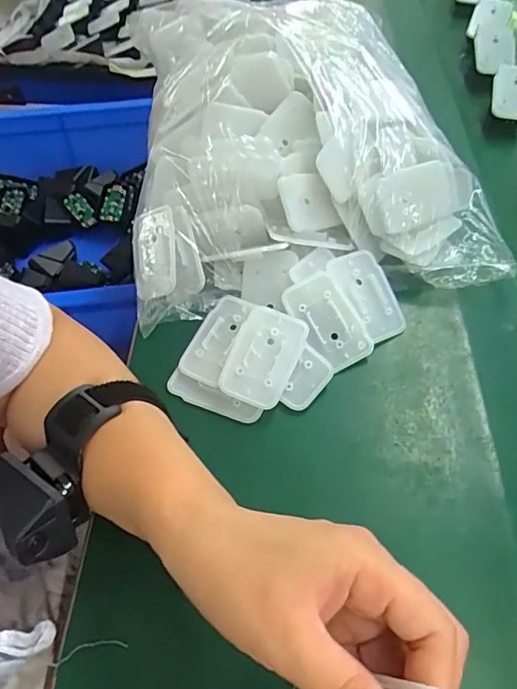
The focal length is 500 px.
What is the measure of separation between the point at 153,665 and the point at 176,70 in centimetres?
41.7

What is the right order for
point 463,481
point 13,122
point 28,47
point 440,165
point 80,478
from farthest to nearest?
point 28,47, point 13,122, point 440,165, point 463,481, point 80,478

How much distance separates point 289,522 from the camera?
211mm

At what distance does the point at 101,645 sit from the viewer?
0.27 meters

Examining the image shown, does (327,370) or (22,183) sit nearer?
(327,370)

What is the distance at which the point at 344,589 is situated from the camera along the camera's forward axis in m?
0.19

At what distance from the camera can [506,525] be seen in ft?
0.98

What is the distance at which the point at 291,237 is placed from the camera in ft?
1.22

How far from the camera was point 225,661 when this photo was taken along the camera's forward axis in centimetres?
26.9

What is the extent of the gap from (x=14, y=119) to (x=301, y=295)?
0.60 metres

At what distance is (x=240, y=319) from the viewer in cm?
36.3

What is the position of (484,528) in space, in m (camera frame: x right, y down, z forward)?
(0.132, 0.107, 0.301)

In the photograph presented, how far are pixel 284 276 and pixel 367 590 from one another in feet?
0.75

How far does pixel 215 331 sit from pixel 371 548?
0.667 feet

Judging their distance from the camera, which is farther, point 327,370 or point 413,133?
point 413,133

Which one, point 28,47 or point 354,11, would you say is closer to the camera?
point 354,11

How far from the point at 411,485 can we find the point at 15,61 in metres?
0.93

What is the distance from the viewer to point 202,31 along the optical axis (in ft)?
1.38

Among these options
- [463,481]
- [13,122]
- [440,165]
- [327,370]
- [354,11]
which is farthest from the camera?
[13,122]

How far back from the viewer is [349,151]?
0.36m

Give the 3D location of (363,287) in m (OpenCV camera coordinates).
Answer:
(0.078, -0.043, 0.372)

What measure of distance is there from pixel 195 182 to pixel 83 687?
0.32m

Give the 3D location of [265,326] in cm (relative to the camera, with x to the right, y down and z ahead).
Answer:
(0.5, -1.3, 35.2)
